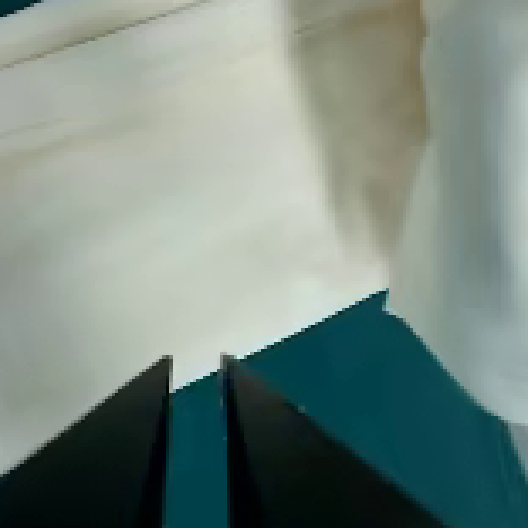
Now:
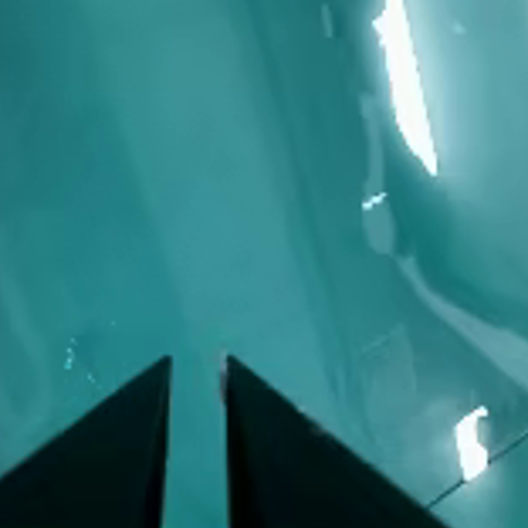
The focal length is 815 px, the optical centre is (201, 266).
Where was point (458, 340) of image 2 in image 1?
out of view
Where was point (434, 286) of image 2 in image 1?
out of view
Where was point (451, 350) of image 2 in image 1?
out of view
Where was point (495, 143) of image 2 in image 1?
out of view
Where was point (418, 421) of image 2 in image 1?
out of view
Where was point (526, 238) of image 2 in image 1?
out of view
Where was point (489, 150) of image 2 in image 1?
out of view
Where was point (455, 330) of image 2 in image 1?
out of view
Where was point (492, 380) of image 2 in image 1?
out of view
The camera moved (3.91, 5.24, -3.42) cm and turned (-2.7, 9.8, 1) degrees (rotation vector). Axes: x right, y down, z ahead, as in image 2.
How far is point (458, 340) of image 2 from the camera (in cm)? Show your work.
In image 1: out of view, so can't triangulate
Depth ≈ 58.2 cm
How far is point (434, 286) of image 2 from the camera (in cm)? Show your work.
In image 1: out of view, so can't triangulate
Depth ≈ 56.3 cm
